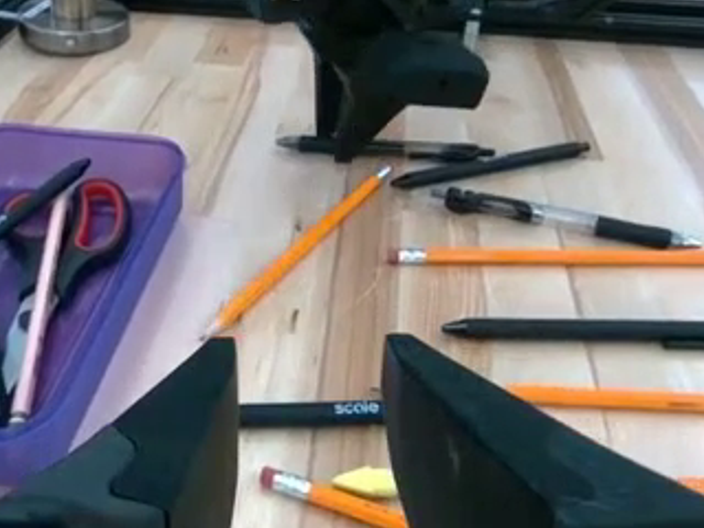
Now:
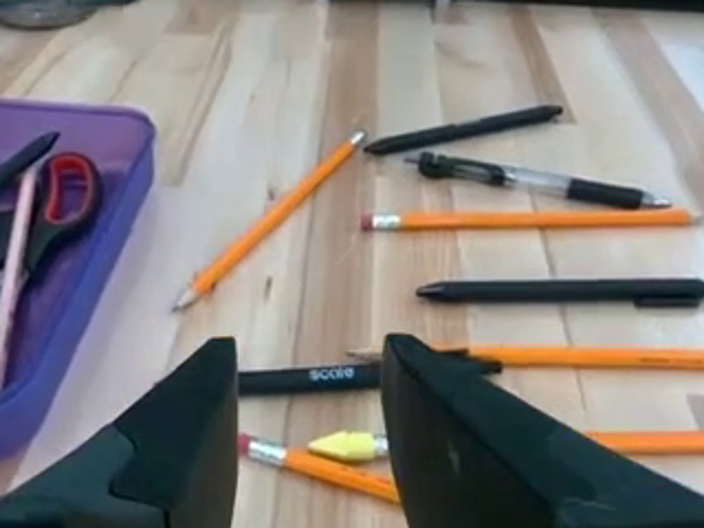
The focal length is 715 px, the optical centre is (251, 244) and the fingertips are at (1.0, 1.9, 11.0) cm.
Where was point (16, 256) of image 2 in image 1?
[46, 281]
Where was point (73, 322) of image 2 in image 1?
[102, 348]
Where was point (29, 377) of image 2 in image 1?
[58, 403]
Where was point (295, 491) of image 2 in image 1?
[319, 527]
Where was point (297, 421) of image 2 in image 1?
[321, 455]
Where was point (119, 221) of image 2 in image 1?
[148, 249]
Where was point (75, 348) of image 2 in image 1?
[103, 374]
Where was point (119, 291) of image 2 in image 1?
[147, 319]
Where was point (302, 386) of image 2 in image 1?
[326, 419]
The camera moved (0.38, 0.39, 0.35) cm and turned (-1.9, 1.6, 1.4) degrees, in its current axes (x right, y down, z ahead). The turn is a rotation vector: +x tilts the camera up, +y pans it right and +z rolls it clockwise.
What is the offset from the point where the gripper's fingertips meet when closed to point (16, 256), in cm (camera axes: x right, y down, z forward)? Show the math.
Match in image 1: (46, 281)
Lens distortion: small
With the camera's turn undone = (46, 281) rotated by (1.9, -1.6, -1.4) degrees = (25, 263)
Parallax in x = 25 - 16 = 9 px, too small to triangulate
Estimated depth ~ 34.5 cm
Right of the camera = (x - centre x) * depth / focal length = (16 - 251) * 34.5 / 715 = -11.3 cm
Down from the camera = (y - centre y) * depth / focal length = (256 - 244) * 34.5 / 715 = 0.6 cm
From the fingertips = (right, down, depth) - fingertips = (-11.3, 0.6, 34.5) - (1.0, 1.9, 11.0) = (-12.3, -1.3, 23.5) cm
If I closed now, would that point be between the fingertips? no
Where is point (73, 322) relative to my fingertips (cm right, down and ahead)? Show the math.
Match in image 1: (102, 348)
Lens distortion: small, but the parallax is too slight for a reliable depth
Estimated depth ~ 29.9 cm
Right of the camera = (x - centre x) * depth / focal length = (73 - 251) * 29.9 / 715 = -7.4 cm
Down from the camera = (y - centre y) * depth / focal length = (322 - 244) * 29.9 / 715 = 3.3 cm
From the fingertips = (right, down, depth) - fingertips = (-7.4, 3.3, 29.9) - (1.0, 1.9, 11.0) = (-8.4, 1.4, 18.9) cm
If I closed now, would that point be between the fingertips? no
